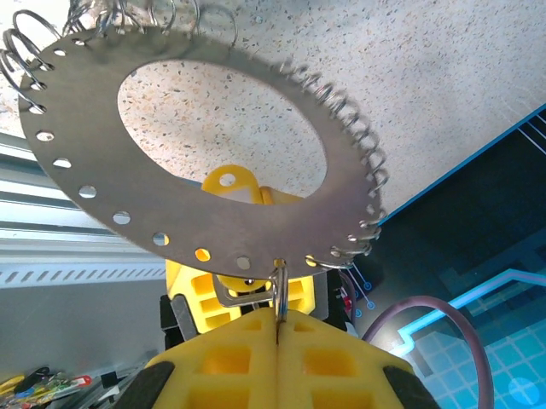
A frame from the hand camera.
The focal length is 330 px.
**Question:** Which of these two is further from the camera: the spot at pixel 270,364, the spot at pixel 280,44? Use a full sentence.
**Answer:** Ranking the spot at pixel 270,364 and the spot at pixel 280,44 by depth, the farther comes out as the spot at pixel 280,44.

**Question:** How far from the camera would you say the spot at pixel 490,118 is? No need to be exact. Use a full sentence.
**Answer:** The range from the camera to the spot at pixel 490,118 is 0.50 meters.

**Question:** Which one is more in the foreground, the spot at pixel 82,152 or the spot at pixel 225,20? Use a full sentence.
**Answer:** Checking the spot at pixel 82,152 against the spot at pixel 225,20, the one with less depth is the spot at pixel 82,152.

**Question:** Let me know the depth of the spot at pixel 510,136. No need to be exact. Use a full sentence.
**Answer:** Along the camera's viewing axis, the spot at pixel 510,136 is 0.64 meters out.

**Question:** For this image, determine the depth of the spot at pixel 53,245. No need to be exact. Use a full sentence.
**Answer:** In camera coordinates, the spot at pixel 53,245 has a depth of 0.26 meters.

